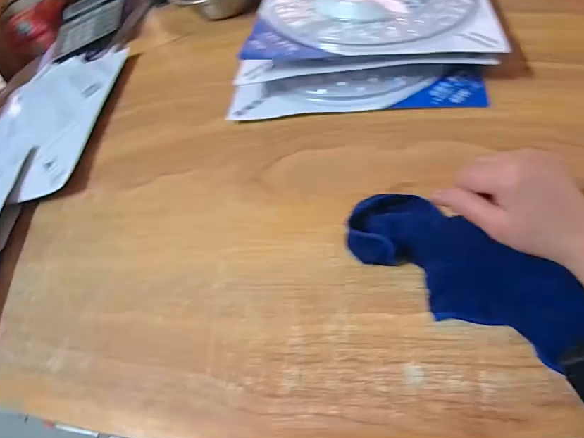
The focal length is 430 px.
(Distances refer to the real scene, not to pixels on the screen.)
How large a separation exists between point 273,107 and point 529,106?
270 millimetres

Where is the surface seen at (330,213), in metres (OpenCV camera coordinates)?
(0.033, -0.005, 0.368)

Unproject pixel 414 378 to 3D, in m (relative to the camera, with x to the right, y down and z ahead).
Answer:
(0.085, 0.112, 0.282)

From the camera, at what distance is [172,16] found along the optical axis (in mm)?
682

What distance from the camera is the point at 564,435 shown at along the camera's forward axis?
0.744 feet

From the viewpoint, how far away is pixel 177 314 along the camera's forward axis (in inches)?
14.23

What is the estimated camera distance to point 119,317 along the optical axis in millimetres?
376

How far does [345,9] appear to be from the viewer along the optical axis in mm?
458

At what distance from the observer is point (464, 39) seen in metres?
0.39

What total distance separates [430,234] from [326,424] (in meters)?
0.16

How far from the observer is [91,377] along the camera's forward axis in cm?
35.7

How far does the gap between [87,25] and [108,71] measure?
0.18m

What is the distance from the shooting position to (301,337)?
321mm

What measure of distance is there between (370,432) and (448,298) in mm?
112

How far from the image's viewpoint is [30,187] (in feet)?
1.59

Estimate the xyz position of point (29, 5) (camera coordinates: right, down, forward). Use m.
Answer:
(-0.546, -0.431, 0.677)
